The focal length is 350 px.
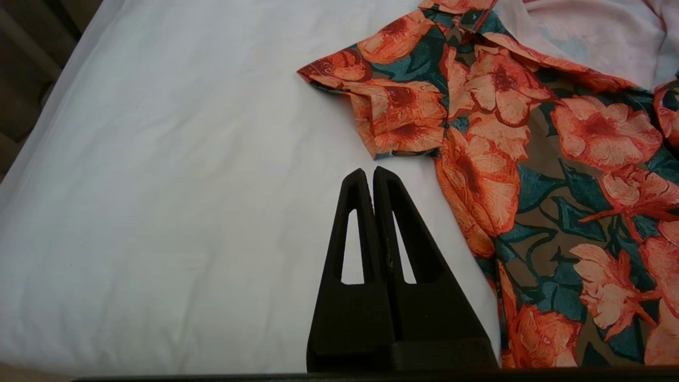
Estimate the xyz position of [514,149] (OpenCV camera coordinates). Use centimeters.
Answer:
(16.5, -4.5, 32.4)

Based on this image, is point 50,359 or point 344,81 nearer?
point 50,359

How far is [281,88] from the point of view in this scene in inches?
14.20

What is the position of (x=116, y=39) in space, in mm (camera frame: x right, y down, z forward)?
(-257, -180, 390)

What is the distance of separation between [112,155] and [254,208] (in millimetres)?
149

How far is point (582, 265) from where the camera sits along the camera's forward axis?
28.0cm

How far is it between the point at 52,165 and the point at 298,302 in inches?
10.23

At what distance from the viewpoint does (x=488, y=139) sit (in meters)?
0.332

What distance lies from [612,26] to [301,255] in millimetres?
444

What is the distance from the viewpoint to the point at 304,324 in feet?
0.887

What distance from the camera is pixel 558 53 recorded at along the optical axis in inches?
15.35

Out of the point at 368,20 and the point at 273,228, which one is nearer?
the point at 273,228

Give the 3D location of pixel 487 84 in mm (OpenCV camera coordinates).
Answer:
(151, -115, 350)

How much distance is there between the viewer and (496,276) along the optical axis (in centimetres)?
27.7

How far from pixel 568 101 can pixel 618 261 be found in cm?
17.0

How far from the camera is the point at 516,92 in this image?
0.355 metres

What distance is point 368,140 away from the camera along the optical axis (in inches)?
12.70

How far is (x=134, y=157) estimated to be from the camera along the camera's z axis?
31.7cm

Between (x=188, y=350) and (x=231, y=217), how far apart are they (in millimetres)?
107

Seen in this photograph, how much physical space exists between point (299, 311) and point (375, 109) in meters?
0.190
